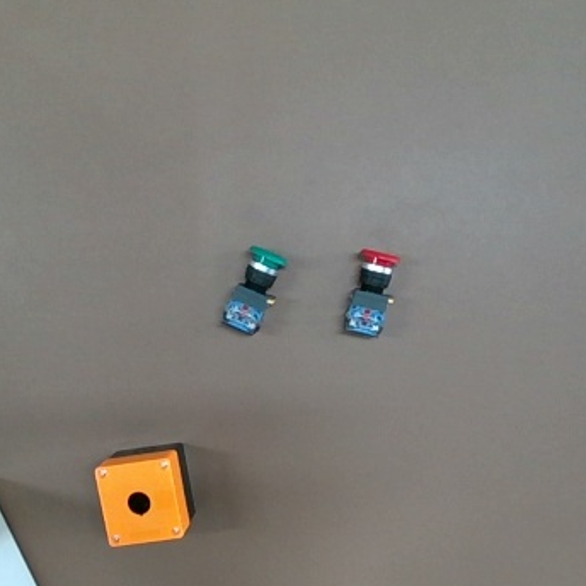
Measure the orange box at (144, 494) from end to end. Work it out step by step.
Actual size ≈ 8.9 cm
Edges: (138, 448), (151, 541)
Apparent size = √((151 - 138)² + (541 - 448)²) = 94 px
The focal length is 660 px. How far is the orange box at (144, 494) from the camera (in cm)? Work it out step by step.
Distance = focal length × actual size / apparent size = 660 × 8.9 / 94 = 62.5 cm
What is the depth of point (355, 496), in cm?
67.1
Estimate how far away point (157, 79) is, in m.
0.620
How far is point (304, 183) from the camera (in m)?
0.629
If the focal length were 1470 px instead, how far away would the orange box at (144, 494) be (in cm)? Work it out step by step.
Distance = focal length × actual size / apparent size = 1470 × 8.9 / 94 = 139.2 cm
